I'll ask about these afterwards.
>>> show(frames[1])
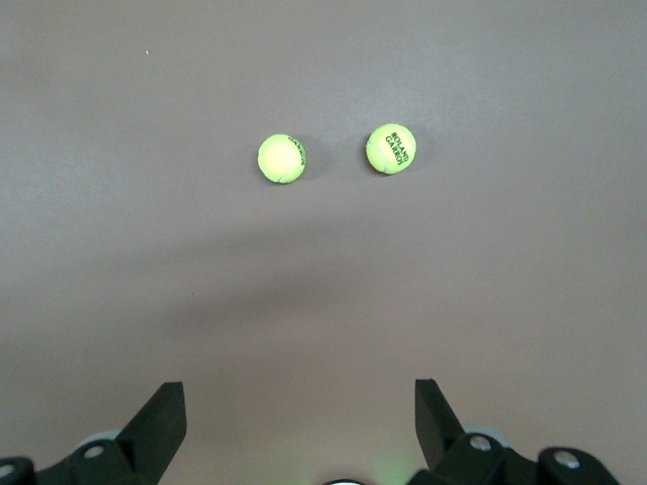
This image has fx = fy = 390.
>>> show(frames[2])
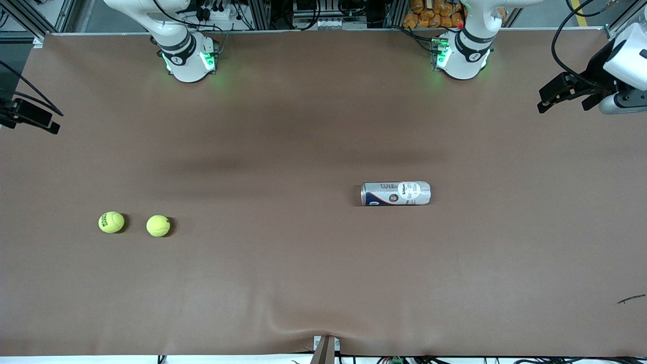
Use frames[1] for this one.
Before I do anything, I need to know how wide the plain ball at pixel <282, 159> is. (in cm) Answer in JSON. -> {"answer_cm": 6.8}
